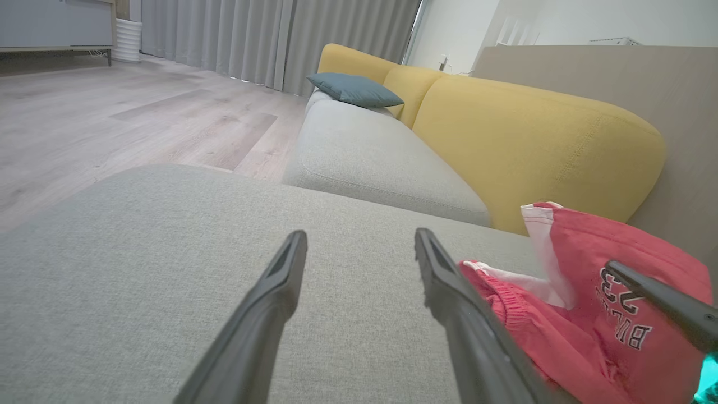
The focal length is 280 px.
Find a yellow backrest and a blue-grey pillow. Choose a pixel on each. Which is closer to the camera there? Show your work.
Yellow backrest: at (537, 145), depth ≈ 70.6 cm
Blue-grey pillow: at (350, 88), depth ≈ 161.9 cm
Depths: 70.6 < 161.9
Answer: yellow backrest
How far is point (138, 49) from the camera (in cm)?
251.6
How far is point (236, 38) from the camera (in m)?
3.140
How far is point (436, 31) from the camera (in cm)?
250.5
